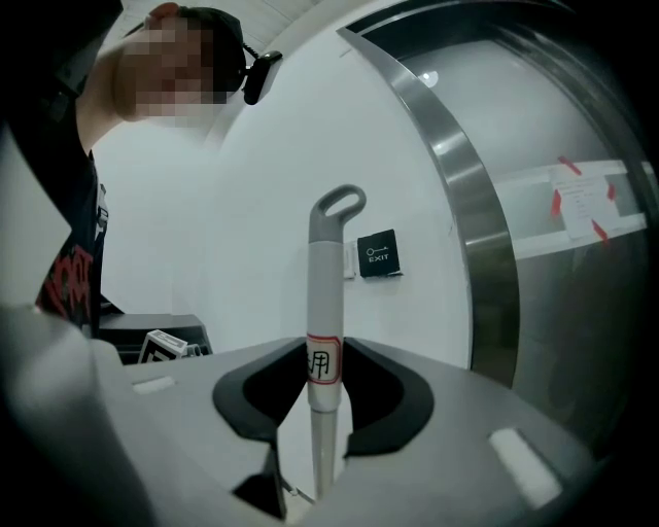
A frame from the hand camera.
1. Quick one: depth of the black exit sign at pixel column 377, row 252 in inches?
12.0 inches
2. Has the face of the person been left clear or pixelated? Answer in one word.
Pixelated
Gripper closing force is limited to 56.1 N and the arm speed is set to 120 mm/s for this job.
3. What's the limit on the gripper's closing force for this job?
The gripper's closing force is limited to 56.1 N.
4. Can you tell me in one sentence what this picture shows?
A gripper with black jaws holds an upright pale pen-like object with a looped grey top, while a person with a blurred face leans in at the upper left of a white-walled room.
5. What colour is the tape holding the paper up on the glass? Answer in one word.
Red
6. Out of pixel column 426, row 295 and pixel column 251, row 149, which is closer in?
pixel column 426, row 295
